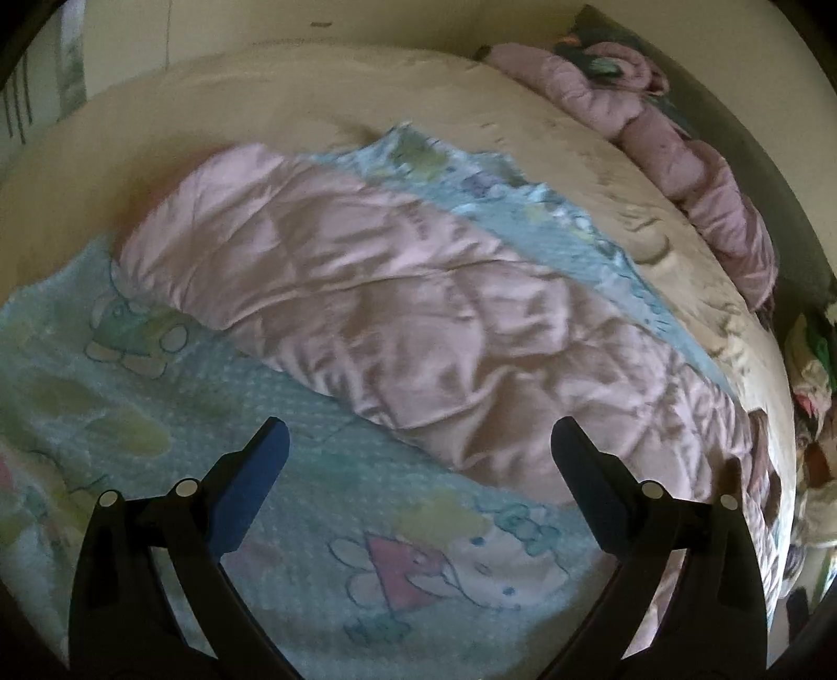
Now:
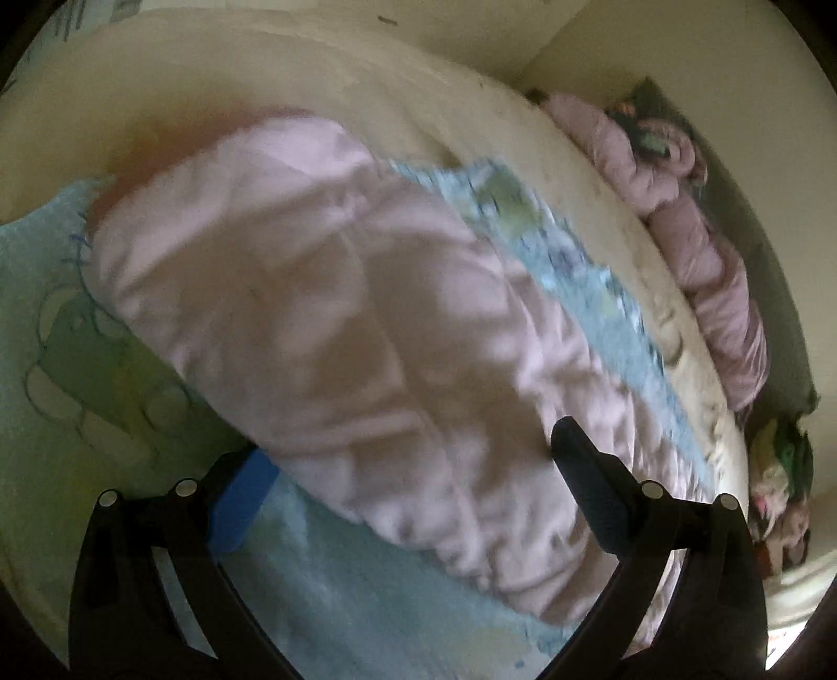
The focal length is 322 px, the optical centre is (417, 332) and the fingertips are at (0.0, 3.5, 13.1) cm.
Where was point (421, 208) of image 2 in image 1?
[319, 179]
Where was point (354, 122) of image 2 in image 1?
[282, 135]
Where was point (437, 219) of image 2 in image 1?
[329, 182]
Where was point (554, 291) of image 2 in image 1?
[475, 213]
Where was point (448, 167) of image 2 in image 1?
[367, 144]
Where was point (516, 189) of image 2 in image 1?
[419, 141]
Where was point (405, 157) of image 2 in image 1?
[326, 148]
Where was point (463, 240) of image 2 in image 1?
[350, 190]
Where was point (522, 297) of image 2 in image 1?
[406, 217]
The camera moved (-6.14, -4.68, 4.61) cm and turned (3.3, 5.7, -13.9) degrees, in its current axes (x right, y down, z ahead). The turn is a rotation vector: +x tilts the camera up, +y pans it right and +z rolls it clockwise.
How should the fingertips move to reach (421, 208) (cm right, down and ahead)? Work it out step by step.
Match in image 1: (319, 179)
Lens distortion: too large to triangulate
Estimated depth ≈ 14.4 cm
Right of the camera ≈ 0.2 cm
Down from the camera ≈ -5.8 cm
Offset = (right, down, depth) − fingertips = (0.2, -5.8, 14.4) − (0.0, 3.5, 13.1) = (0.2, -9.3, 1.3) cm
Is that point where the fingertips would close? no
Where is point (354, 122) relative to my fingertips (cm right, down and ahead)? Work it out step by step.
Match in image 1: (282, 135)
Lens distortion: too large to triangulate
Estimated depth ≈ 21.4 cm
Right of the camera ≈ -5.0 cm
Down from the camera ≈ -16.7 cm
Offset = (right, down, depth) − fingertips = (-5.0, -16.7, 21.4) − (0.0, 3.5, 13.1) = (-5.0, -20.2, 8.3) cm
Is that point where the fingertips would close? no
